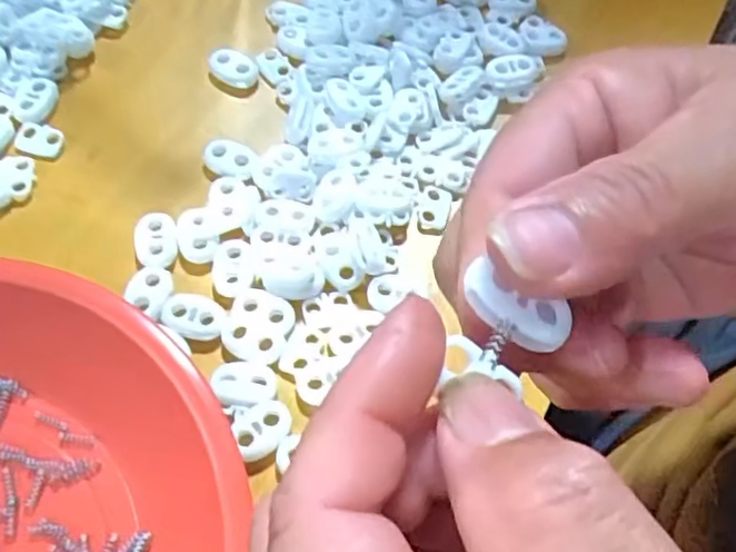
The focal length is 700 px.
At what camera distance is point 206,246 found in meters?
0.260

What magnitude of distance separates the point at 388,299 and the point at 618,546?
167 millimetres

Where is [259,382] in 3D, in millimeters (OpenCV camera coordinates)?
(-37, 36, 239)

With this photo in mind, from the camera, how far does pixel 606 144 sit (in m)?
0.149

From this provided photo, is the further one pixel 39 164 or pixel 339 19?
pixel 339 19

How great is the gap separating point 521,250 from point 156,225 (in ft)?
0.579

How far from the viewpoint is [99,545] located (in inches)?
8.36

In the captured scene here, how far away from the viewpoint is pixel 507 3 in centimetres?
33.1

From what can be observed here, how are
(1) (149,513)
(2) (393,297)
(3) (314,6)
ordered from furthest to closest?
1. (3) (314,6)
2. (2) (393,297)
3. (1) (149,513)

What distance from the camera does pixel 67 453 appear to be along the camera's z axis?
0.746 feet

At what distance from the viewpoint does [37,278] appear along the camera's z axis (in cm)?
23.0

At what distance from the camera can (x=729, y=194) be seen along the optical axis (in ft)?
0.428

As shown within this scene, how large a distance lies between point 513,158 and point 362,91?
162 millimetres

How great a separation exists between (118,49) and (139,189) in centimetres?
7.9

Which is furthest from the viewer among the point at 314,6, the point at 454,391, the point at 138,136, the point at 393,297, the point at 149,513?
the point at 314,6

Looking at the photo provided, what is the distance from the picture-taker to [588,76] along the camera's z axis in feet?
0.503

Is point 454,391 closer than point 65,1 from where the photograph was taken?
Yes

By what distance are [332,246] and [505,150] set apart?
0.122m

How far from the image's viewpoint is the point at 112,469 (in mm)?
224

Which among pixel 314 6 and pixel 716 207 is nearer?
pixel 716 207

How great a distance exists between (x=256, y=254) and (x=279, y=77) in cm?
9.1

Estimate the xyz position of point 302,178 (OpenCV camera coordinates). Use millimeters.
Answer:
(-25, -38, 275)

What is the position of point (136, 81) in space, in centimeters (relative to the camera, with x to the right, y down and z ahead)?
(-10.1, -8.4, 30.6)
